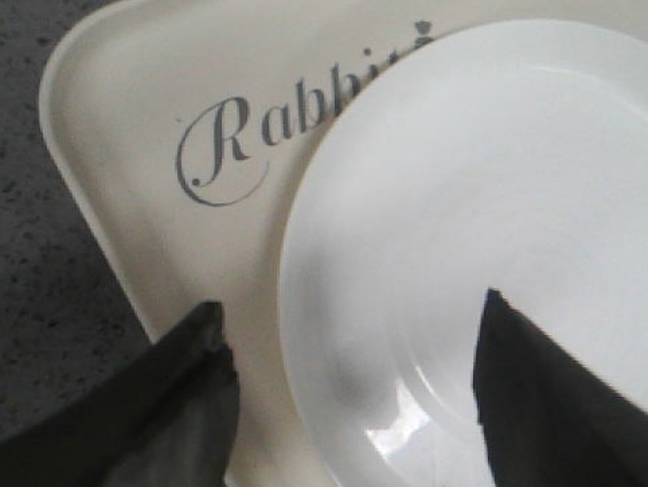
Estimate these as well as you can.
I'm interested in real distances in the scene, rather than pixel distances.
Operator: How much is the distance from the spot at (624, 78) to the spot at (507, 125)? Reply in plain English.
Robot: Between the spot at (624, 78) and the spot at (507, 125), the distance is 49 mm.
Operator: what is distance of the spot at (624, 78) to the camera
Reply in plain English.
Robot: From the viewpoint of this photo, the spot at (624, 78) is 236 mm away.
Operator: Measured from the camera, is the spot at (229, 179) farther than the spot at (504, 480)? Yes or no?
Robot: yes
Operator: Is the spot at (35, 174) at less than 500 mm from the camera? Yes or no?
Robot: yes
